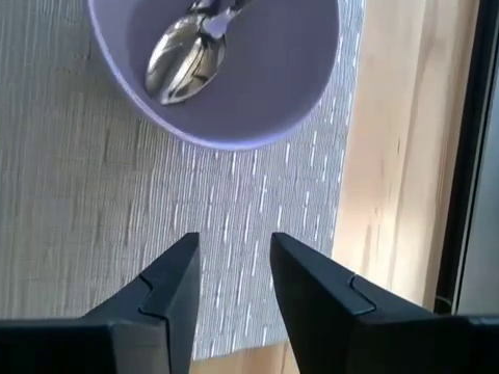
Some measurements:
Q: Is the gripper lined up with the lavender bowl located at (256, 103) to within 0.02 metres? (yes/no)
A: no
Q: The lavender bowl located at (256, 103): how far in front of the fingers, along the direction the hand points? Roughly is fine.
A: 5 inches
